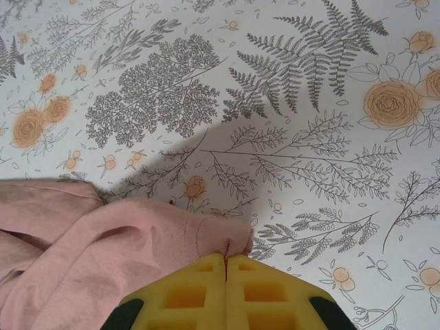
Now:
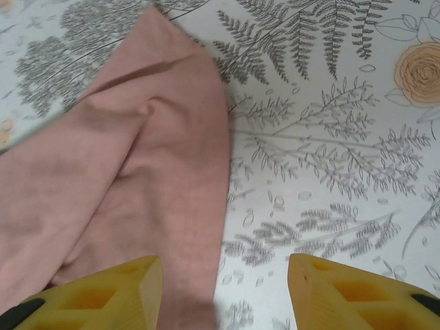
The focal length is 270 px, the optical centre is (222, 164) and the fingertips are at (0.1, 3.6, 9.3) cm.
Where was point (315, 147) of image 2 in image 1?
[305, 163]
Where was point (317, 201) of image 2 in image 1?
[309, 206]
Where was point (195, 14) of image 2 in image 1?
[213, 70]
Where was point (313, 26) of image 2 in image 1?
[299, 74]
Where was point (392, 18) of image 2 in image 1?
[359, 66]
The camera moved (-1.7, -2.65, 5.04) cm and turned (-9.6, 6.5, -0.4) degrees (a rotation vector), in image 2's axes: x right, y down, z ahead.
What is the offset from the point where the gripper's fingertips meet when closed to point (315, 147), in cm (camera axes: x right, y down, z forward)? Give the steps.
Same point in image 1: (305, 163)
Lens distortion: small
Corrected for the turn = (305, 163) rotated by (9.6, -6.5, 0.4) degrees = (274, 118)
Parallax in x = 274 - 315 = -41 px
Pixels from centre = 274 - 222 = 52 px
Depth = (focal length × move right - pixels from centre × move ahead) / parallax = (270 × (-1.7) - 52 × 5.04) / (-41) = (-459 - 262.08) / (-41) = -721.08 / (-41) = 17.6 cm
Right of the camera = (x - centre x) × depth / focal length = (315 - 222) × 17.6 / 270 = 6.1 cm
Down from the camera = (y - centre y) × depth / focal length = (147 - 164) × 17.6 / 270 = -1.1 cm
From the fingertips = (right, down, depth) - fingertips = (6.1, -1.1, 17.6) - (0.1, 3.6, 9.3) = (6.0, -4.7, 8.3) cm
Between the fingers? no
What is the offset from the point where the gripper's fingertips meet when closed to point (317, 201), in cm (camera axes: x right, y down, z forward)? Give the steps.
Same point in image 1: (309, 206)
Lens distortion: small
Corrected for the turn = (309, 206) rotated by (9.6, -6.5, 0.4) degrees = (275, 160)
Parallax in x = 275 - 317 = -42 px
Pixels from centre = 275 - 222 = 53 px
Depth = (focal length × move right - pixels from centre × move ahead) / parallax = (270 × (-1.7) - 53 × 5.04) / (-42) = (-459 - 267.12) / (-42) = -726.12 / (-42) = 17.3 cm
Right of the camera = (x - centre x) × depth / focal length = (317 - 222) × 17.3 / 270 = 6.1 cm
Down from the camera = (y - centre y) × depth / focal length = (201 - 164) × 17.3 / 270 = 2.4 cm
From the fingertips = (right, down, depth) - fingertips = (6.1, 2.4, 17.3) - (0.1, 3.6, 9.3) = (6.0, -1.2, 8.0) cm
Between the fingers? no
